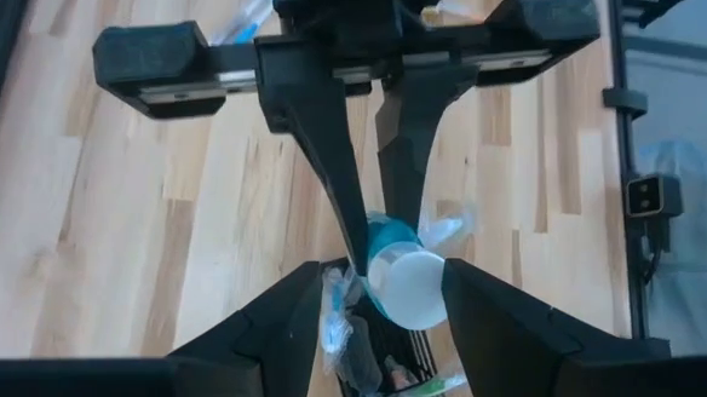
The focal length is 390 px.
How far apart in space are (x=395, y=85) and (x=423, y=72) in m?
0.014

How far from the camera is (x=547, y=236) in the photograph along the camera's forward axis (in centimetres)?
45.2

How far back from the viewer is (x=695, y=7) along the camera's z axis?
5.356ft

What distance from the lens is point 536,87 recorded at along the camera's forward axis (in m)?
0.494

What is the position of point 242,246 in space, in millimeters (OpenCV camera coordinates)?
(-117, 51, 414)

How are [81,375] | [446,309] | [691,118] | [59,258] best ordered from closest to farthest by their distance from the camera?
[81,375], [446,309], [59,258], [691,118]

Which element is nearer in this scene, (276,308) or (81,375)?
(81,375)

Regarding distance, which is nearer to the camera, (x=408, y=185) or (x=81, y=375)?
(x=81, y=375)

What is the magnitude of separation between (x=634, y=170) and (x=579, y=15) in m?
0.430

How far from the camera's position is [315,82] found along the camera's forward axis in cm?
13.6

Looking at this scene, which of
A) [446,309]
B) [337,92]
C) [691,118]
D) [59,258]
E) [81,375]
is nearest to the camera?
[81,375]

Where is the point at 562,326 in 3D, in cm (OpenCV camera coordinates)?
(3.6, 2.2, 6.8)

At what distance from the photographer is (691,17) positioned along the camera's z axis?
161.8cm

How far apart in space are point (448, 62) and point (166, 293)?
36.7cm

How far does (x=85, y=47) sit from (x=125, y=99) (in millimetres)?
397

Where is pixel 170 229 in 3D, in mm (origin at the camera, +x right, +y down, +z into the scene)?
(-193, 32, 410)

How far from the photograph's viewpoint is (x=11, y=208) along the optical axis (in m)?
0.397

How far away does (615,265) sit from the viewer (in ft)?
1.485

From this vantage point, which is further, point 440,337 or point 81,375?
point 440,337

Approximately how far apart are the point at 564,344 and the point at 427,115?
3.95 inches

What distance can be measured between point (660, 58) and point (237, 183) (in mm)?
1842

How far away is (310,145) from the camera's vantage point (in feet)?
0.463

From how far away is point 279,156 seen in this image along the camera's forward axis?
1.442ft
